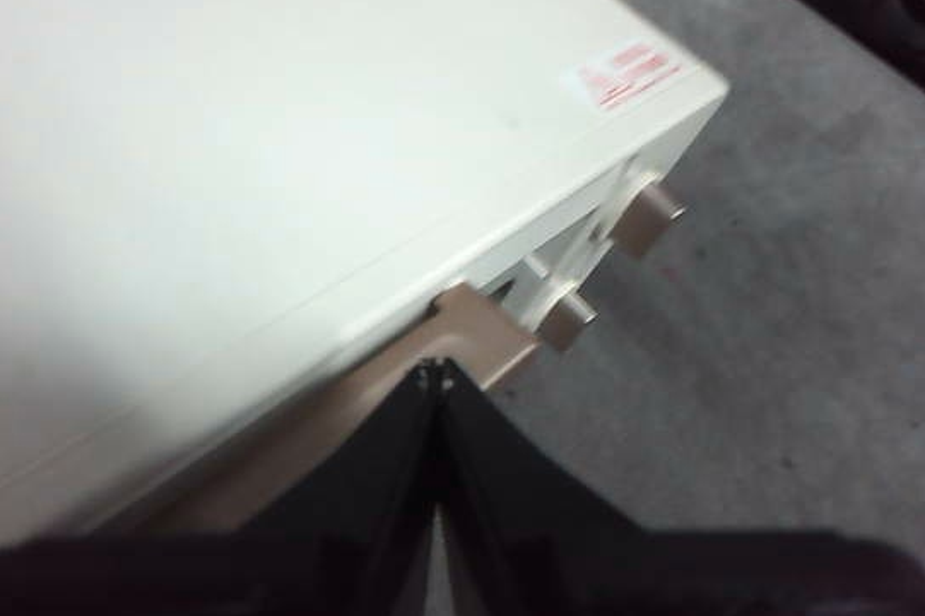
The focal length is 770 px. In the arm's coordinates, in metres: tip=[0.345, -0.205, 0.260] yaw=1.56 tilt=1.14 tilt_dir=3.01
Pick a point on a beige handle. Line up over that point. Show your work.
Beige handle: at (474, 332)
Where the gripper would land: (387, 520)
Error right in the picture ≈ 0.021 m
Error up in the picture ≈ 0.053 m
Picture right, in the arm's axes = (cos(yaw), sin(yaw)) = (cos(1.56), sin(1.56)) = (0.011, 1.000)
Picture up, in the arm's axes = (-sin(yaw), cos(yaw)) = (-1.000, 0.011)
Move = error right · picture right + error up · picture up = 0.021 · (0.011, 1.000) + 0.053 · (-1.000, 0.011) = (-0.053, 0.022) m
Goal = tip + move = (0.345, -0.205) + (-0.053, 0.022) = (0.292, -0.183) m
Length of the move = √((-0.053)² + 0.022²) = 0.057 m
Lined up to begin with (within 0.02 m)? 0.057 ≥ 0.02, so no
